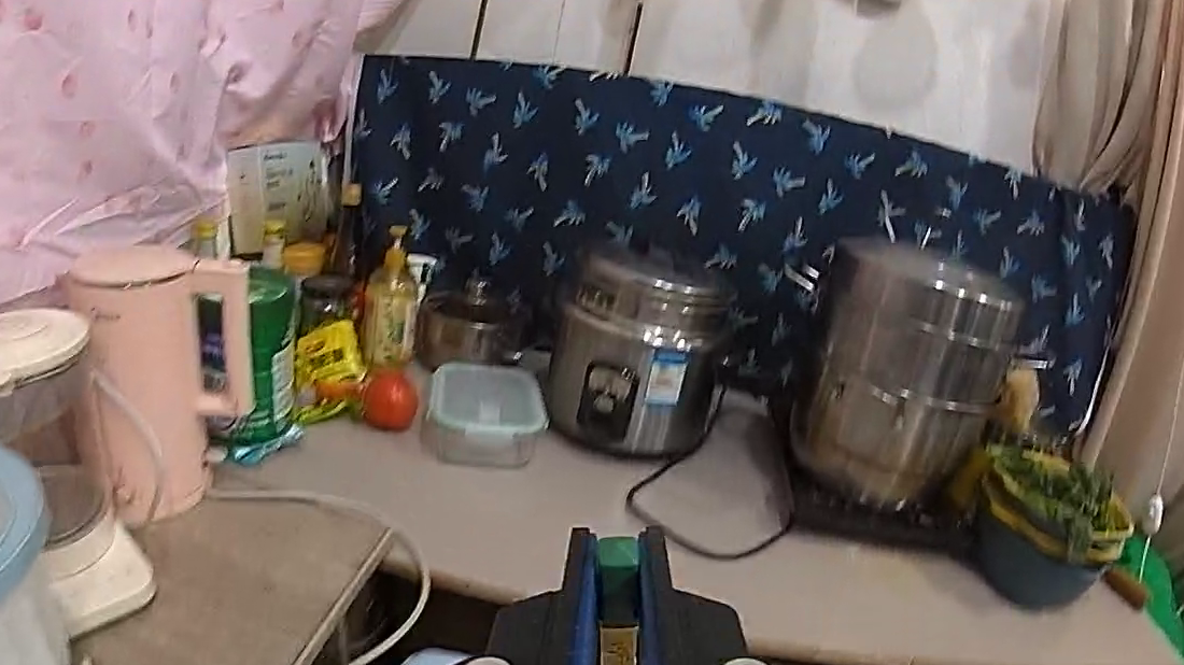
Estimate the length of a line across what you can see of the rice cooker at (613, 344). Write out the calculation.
Actual span ≈ 22.8 cm
Opposite edges: (556, 329), (718, 372)
Span in pixels = √((718 - 556)² + (372 - 329)²) = 168 px
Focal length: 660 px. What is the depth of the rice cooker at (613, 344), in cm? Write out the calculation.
Depth = focal length × actual span / span in pixels = 660 × 22.8 / 168 = 89.6 cm
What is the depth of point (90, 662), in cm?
35.1
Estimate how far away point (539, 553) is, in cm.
68.9
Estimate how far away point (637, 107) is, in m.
1.015
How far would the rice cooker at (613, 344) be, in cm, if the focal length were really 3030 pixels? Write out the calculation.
Depth = focal length × actual span / span in pixels = 3030 × 22.8 / 168 = 411.2 cm
